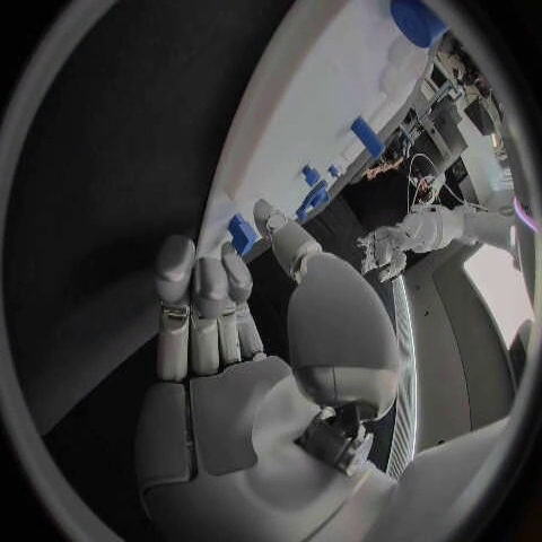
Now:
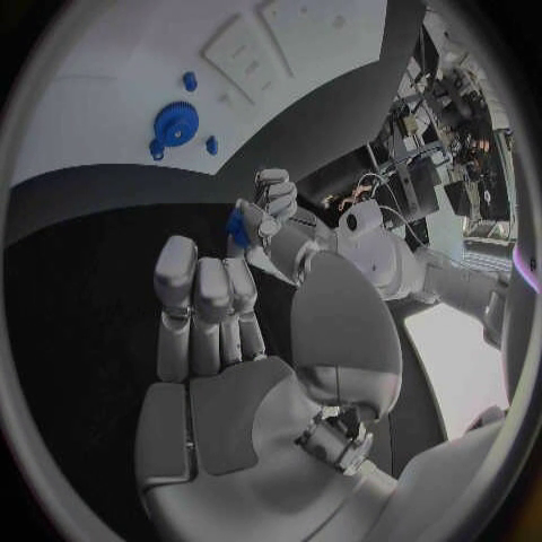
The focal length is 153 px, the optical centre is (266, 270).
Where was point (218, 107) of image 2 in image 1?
[330, 181]
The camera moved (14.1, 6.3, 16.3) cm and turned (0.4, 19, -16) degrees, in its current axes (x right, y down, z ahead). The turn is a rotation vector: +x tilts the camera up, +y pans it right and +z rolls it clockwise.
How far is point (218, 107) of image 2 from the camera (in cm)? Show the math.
Same point in image 1: (330, 181)
Lens distortion: too large to triangulate
Depth: about 16.2 cm
